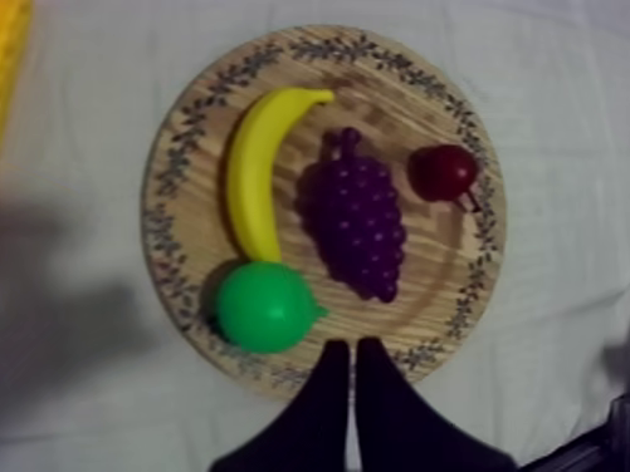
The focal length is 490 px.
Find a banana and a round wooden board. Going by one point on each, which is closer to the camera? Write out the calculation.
Banana: pixel (284, 103), depth ≈ 36.4 cm
Round wooden board: pixel (401, 102), depth ≈ 43.0 cm
Depths: 36.4 < 43.0
Answer: banana
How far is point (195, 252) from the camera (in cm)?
36.1
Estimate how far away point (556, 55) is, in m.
0.519
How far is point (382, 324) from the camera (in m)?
0.417
